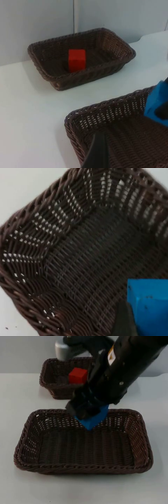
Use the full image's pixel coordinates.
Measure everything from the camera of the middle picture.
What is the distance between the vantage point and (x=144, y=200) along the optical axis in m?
0.247

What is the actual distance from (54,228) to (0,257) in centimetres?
7.3

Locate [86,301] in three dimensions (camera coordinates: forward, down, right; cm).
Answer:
(25.8, 6.0, 0.3)

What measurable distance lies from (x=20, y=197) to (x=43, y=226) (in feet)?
0.273

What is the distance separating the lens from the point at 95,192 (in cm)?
26.6

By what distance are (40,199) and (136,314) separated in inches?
7.16

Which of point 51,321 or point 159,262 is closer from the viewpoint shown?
point 51,321

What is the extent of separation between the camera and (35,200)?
239 millimetres

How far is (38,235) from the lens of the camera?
0.260 metres

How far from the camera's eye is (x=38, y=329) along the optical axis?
0.670ft

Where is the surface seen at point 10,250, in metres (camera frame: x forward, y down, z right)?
(0.239, -0.001, -0.080)

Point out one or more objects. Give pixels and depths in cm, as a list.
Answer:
- blue cube [167,307]: 9.1 cm

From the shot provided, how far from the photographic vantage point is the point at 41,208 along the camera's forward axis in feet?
0.783

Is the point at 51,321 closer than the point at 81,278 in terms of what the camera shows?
Yes

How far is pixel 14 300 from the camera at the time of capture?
8.50 inches

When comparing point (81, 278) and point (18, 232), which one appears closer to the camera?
point (18, 232)

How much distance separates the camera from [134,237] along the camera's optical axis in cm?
27.4

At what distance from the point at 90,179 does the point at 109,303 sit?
14.7cm
